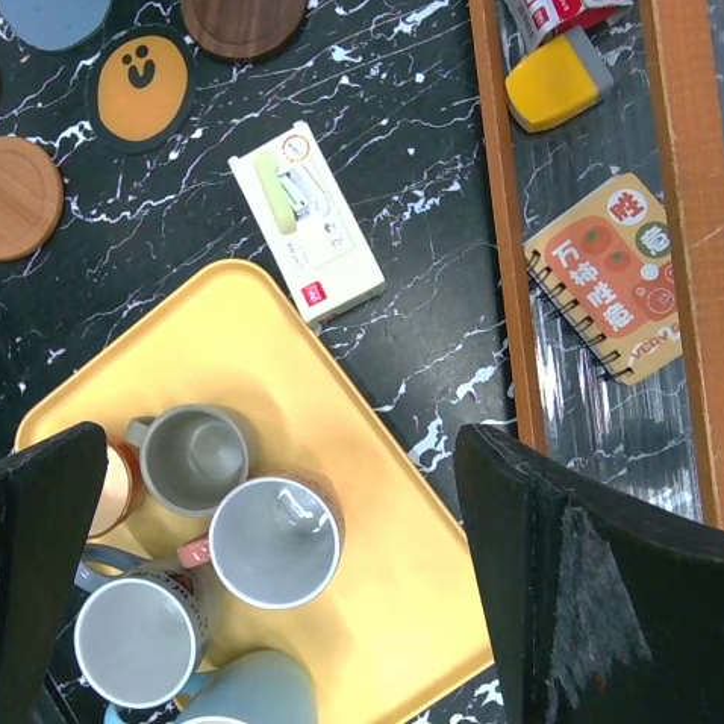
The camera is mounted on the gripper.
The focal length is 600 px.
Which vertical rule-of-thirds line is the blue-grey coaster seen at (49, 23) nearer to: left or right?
left

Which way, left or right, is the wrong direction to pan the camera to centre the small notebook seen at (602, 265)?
left

